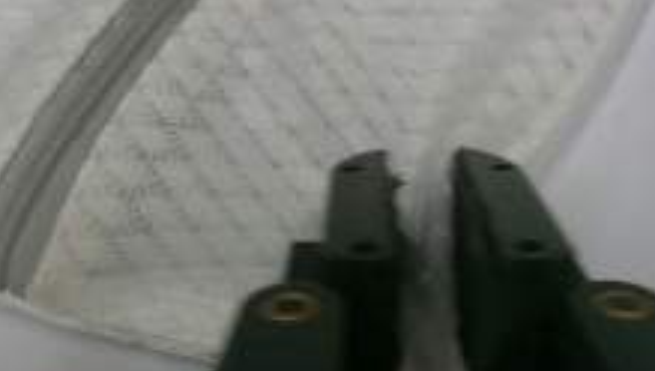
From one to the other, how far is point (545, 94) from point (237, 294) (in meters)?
0.066

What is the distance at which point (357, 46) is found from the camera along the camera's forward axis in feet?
0.411

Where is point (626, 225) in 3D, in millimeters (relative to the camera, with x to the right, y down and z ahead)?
(53, 7, 110)

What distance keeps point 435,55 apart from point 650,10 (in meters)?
0.044

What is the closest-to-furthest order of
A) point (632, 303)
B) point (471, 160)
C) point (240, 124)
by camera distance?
1. point (632, 303)
2. point (471, 160)
3. point (240, 124)

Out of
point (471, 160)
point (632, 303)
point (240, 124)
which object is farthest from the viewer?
point (240, 124)

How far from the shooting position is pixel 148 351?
0.108m

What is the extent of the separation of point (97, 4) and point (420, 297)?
0.086 m

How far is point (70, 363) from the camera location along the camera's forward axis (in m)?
0.110

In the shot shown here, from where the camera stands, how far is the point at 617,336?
0.064 metres

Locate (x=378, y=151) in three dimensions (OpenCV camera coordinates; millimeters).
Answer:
(8, -5, 106)

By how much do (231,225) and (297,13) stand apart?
0.144 ft

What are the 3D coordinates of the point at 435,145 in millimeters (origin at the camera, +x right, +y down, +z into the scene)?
(18, -7, 107)

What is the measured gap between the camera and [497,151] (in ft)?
0.354

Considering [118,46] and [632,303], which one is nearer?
[632,303]

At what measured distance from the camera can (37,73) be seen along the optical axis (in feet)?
0.417

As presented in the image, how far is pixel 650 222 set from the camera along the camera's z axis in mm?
110

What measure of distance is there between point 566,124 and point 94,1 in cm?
9.3

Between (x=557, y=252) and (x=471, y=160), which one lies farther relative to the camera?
(x=471, y=160)

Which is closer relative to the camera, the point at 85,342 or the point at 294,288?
the point at 294,288

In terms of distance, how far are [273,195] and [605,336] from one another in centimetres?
6.2

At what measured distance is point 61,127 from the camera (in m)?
0.121

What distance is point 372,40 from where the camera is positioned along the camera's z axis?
4.94 inches
